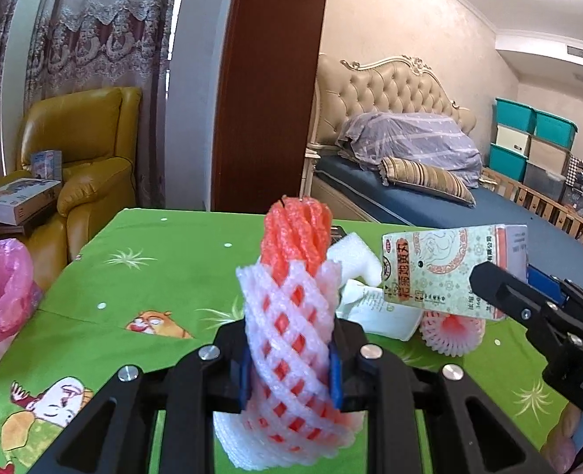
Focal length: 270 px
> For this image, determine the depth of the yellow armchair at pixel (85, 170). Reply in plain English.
Around 83.8 centimeters.
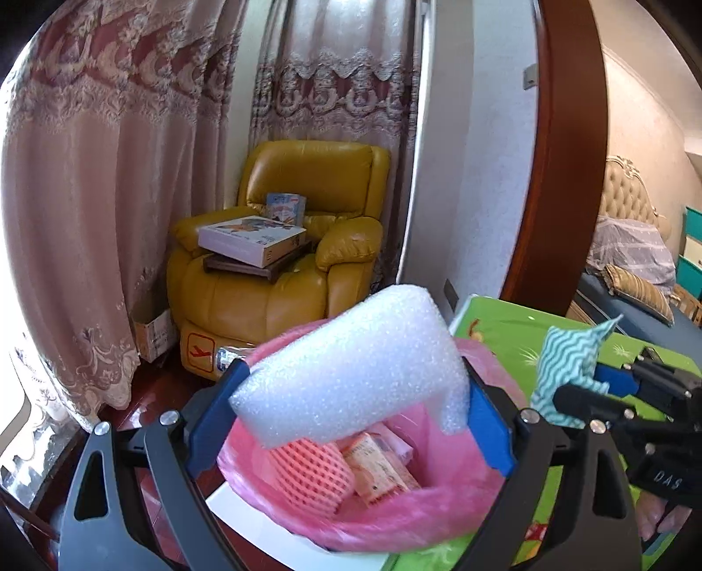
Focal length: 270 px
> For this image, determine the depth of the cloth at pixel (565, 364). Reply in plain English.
Around 11.3 centimeters.
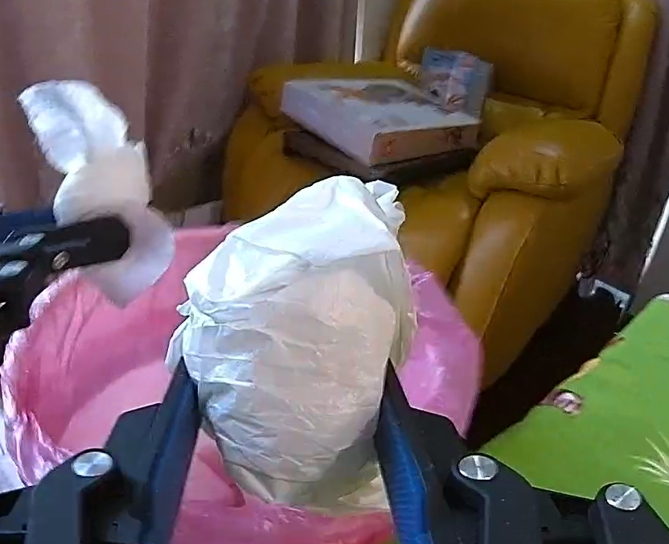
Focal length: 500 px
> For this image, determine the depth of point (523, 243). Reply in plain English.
Around 83.4 centimeters.
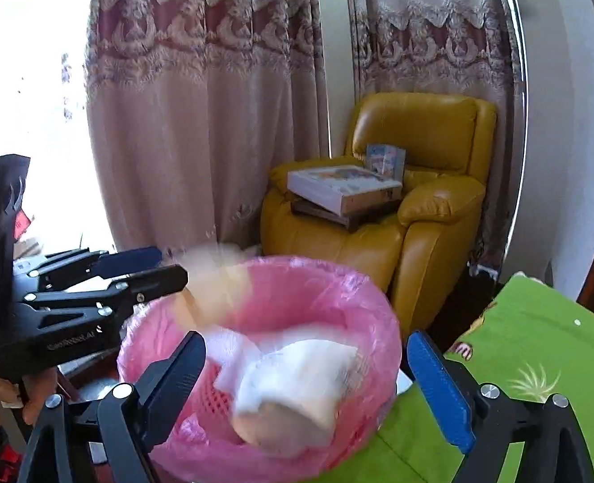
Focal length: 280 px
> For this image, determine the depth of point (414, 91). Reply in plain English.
Around 142.2 centimeters.
